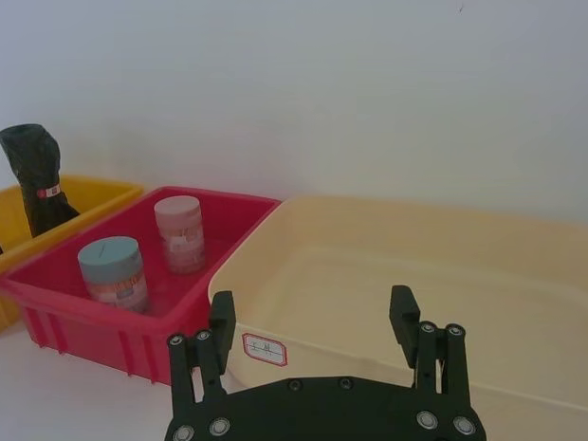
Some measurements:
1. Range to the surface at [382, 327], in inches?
14.1
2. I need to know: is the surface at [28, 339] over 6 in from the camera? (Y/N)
Y.
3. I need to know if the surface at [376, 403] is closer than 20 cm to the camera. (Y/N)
Y.
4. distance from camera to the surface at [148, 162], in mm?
516
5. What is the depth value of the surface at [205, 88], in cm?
44.8
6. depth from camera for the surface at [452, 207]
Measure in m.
0.415
